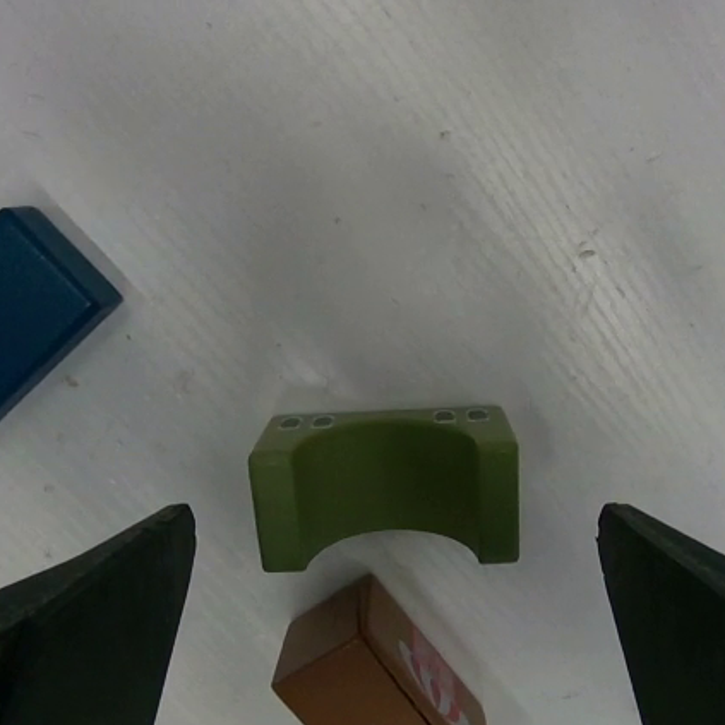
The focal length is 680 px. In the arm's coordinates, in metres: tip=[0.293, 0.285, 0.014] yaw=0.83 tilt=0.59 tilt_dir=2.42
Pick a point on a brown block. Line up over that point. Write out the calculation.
Brown block: at (360, 676)
Where the gripper would land: (401, 480)
Offset right in the image ≈ -0.010 m
Offset up in the image ≈ -0.046 m
Image right, in the arm's axes = (cos(yaw), sin(yaw)) = (cos(0.83), sin(0.83)) = (0.675, 0.738)
Image up, in the arm's axes = (-sin(yaw), cos(yaw)) = (-0.738, 0.675)
Move = offset right × image right + offset up × image up = -0.010 × (0.675, 0.738) + (-0.046) × (-0.738, 0.675) = (0.027, -0.038) m
New position = tip + move = (0.293, 0.285) + (0.027, -0.038) = (0.320, 0.247) m
Length of the move = √(0.027² + (-0.038)²) = 0.047 m
Already lined up (within 0.02 m)? 0.047 ≥ 0.02, so no
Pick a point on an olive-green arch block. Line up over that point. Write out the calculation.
Olive-green arch block: at (336, 479)
Where the gripper would land: (401, 480)
Offset right in the image ≈ -0.015 m
Offset up in the image ≈ 0.002 m
Image right, in the arm's axes = (cos(yaw), sin(yaw)) = (cos(0.83), sin(0.83)) = (0.675, 0.738)
Image up, in the arm's axes = (-sin(yaw), cos(yaw)) = (-0.738, 0.675)
Move = offset right × image right + offset up × image up = -0.015 × (0.675, 0.738) + 0.002 × (-0.738, 0.675) = (-0.012, -0.010) m
New position = tip + move = (0.293, 0.285) + (-0.012, -0.010) = (0.281, 0.275) m
Length of the move = √((-0.012)² + (-0.010)²) = 0.016 m
Already lined up (within 0.02 m)? 0.016 < 0.02, so yes
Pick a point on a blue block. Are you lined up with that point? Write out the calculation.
Blue block: at (12, 304)
Where the gripper would land: (401, 480)
Offset right in the image ≈ -0.088 m
Offset up in the image ≈ 0.043 m
Image right, in the arm's axes = (cos(yaw), sin(yaw)) = (cos(0.83), sin(0.83)) = (0.675, 0.738)
Image up, in the arm's axes = (-sin(yaw), cos(yaw)) = (-0.738, 0.675)
Move = offset right × image right + offset up × image up = -0.088 × (0.675, 0.738) + 0.043 × (-0.738, 0.675) = (-0.091, -0.036) m
New position = tip + move = (0.293, 0.285) + (-0.091, -0.036) = (0.202, 0.249) m
Length of the move = √((-0.091)² + (-0.036)²) = 0.098 m
Lined up (within 0.02 m)? 0.098 ≥ 0.02, so no
